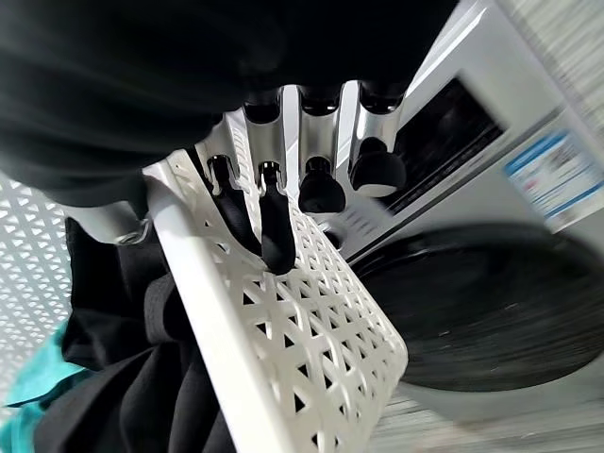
<question>Determine the distance from pixel (496, 310) to pixel (589, 115). Measure in m. No need to be exact.</question>
<answer>0.31 metres</answer>
<question>Pixel (315, 252) and pixel (496, 310): how much farther off is the second one (m)? No need to be exact.</question>
<answer>0.29 metres</answer>
<question>Which lies at a shorter distance from the camera: pixel (181, 222) or pixel (589, 115)?</question>
<answer>pixel (181, 222)</answer>
<question>how far away is pixel (570, 190) from the camera in this shot
Measure in m. No need to be exact.</question>
<answer>0.35 metres</answer>
<question>Looking at this photo, is pixel (253, 343) or pixel (579, 61) farther from where the picture was taken?</question>
<answer>pixel (579, 61)</answer>
<question>What's the length of the vector from pixel (579, 61) to pixel (253, 343) (m)? No need to be exact.</question>
<answer>0.42 metres</answer>
